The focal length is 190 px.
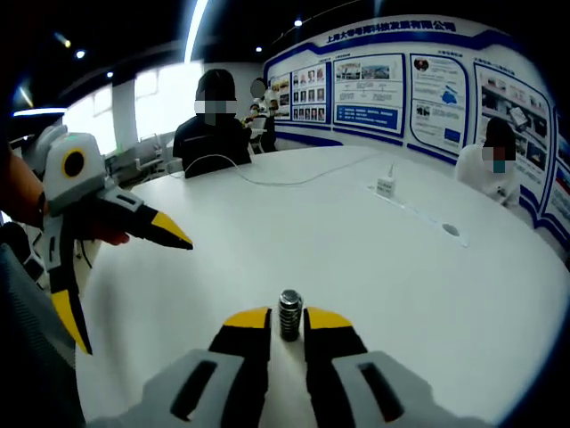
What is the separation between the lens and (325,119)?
2.668m

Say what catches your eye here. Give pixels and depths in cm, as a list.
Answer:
- coiled spring (289, 313): 10.6 cm

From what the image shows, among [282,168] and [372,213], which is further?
[282,168]

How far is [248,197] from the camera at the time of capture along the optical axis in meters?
0.367

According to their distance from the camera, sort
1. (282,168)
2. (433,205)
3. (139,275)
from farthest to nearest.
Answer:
(282,168) > (433,205) > (139,275)

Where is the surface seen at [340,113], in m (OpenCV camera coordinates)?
(0.766, -1.565, 2.355)

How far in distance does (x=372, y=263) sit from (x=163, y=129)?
15.134ft

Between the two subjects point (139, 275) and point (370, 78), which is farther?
point (370, 78)

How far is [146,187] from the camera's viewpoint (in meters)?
0.467

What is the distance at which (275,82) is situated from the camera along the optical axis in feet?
10.924

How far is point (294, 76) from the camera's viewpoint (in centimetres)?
279.1

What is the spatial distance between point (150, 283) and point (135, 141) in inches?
181.54

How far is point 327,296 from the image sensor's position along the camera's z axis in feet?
0.561

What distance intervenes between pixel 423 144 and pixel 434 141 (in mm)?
143

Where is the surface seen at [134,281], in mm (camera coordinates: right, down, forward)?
(-195, 77, 170)

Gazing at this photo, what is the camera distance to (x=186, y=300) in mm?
161

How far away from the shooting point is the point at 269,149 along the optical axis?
2.335 m

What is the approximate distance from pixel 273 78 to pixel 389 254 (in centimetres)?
452.6
